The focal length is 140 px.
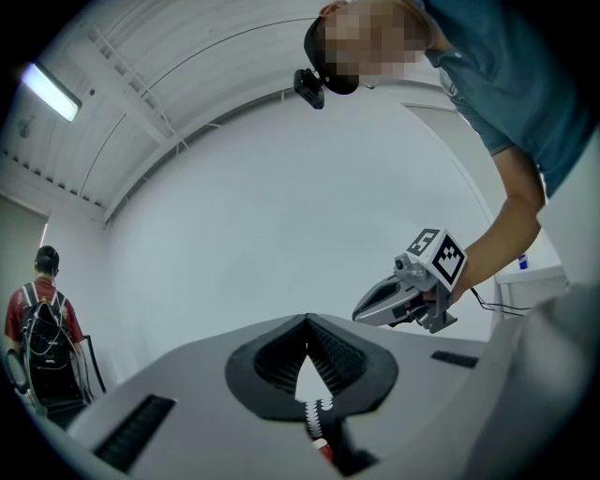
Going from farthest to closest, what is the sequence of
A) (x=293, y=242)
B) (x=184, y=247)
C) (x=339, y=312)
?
1. (x=184, y=247)
2. (x=293, y=242)
3. (x=339, y=312)

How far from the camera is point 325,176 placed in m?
0.637

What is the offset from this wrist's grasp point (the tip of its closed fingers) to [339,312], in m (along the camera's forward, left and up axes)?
(0.385, -0.143, -0.220)

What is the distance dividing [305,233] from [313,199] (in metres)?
0.166

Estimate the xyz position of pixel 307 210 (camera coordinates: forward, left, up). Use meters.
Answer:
(0.612, -0.034, 0.135)

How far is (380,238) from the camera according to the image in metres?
0.525

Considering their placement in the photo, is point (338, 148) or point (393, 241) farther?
point (338, 148)

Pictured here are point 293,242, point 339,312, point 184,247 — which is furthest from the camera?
point 184,247

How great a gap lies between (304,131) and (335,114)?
275mm

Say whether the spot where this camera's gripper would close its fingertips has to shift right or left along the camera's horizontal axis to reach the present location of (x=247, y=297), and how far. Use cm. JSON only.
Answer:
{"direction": "left", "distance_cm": 24.5}

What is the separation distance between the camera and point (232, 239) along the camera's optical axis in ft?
2.157

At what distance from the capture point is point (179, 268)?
691mm

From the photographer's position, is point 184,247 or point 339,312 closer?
point 339,312

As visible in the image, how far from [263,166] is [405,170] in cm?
75.2

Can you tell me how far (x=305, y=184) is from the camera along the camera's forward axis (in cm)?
64.7

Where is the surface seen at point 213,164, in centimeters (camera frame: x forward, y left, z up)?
(83.0, 61.0, 53.8)

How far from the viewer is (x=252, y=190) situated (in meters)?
0.698

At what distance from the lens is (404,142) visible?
0.619 m

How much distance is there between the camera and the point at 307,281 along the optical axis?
1.796 feet

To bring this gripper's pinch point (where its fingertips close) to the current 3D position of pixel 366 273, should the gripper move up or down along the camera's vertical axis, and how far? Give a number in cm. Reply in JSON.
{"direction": "down", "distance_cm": 7.1}

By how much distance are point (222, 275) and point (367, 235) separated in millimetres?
682

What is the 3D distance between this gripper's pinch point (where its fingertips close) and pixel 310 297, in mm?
456

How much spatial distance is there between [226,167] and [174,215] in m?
0.504

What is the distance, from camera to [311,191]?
63.1cm

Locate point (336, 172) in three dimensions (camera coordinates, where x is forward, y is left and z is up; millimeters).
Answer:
(634, -173, 335)

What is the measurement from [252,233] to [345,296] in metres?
0.485
